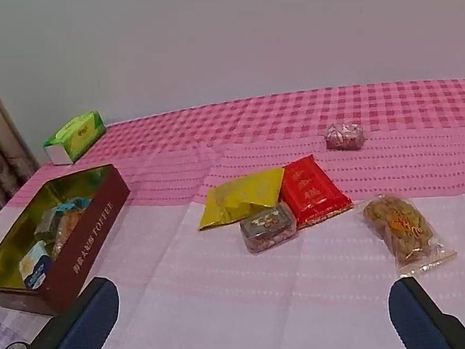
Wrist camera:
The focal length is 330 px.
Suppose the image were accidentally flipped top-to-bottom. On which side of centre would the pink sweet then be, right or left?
Right
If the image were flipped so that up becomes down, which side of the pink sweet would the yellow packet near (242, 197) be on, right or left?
Left
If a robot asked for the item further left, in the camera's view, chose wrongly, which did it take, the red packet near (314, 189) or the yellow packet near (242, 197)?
The red packet
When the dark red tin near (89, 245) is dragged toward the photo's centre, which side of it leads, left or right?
Right
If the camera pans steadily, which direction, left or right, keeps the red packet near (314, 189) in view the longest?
Right
